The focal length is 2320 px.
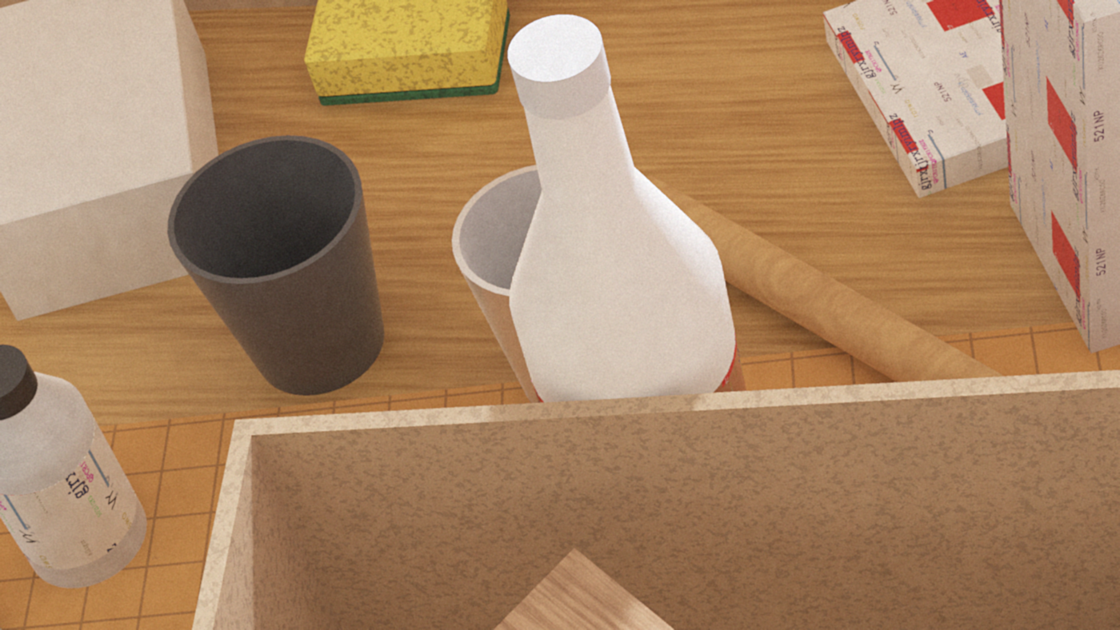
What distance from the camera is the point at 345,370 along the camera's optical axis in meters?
1.049

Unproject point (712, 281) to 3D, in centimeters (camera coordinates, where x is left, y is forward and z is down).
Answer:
(-5.3, 80.3, -1.2)

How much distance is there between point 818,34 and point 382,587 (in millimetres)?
405

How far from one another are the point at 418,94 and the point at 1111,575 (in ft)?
1.536

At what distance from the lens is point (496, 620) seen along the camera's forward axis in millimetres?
906

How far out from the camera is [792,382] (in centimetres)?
101.1

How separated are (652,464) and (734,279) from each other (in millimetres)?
232

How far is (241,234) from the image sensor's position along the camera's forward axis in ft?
3.469

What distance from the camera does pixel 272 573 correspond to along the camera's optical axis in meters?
0.837

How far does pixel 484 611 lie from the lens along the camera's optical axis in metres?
0.901

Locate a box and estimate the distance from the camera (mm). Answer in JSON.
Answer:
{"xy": [928, 83], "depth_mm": 1085}

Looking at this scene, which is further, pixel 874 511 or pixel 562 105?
pixel 874 511

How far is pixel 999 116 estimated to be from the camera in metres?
1.063

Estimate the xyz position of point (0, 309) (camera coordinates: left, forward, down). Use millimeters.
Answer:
(273, 1132, -3)

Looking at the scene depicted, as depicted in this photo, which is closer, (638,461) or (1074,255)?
(638,461)

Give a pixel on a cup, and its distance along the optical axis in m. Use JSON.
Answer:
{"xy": [275, 231], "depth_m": 1.066}

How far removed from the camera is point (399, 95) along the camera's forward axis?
1171mm

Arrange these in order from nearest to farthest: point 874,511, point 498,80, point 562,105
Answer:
point 562,105 → point 874,511 → point 498,80

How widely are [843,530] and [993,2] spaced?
1.210 ft
